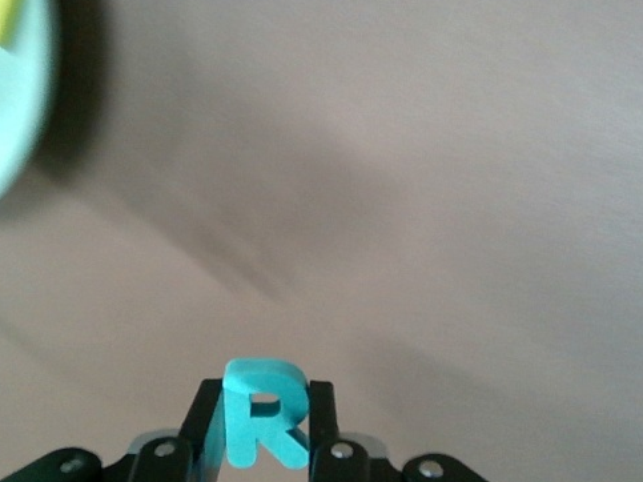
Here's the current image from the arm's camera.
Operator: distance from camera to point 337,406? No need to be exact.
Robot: 0.25 metres
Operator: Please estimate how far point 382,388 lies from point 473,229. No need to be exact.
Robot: 0.09 metres
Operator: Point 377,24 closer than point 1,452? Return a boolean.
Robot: True
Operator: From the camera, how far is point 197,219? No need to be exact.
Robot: 0.23 metres
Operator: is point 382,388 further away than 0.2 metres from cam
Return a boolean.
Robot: True
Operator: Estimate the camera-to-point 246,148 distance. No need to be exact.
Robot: 0.21 metres
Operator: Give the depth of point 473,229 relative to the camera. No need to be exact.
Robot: 0.21 metres
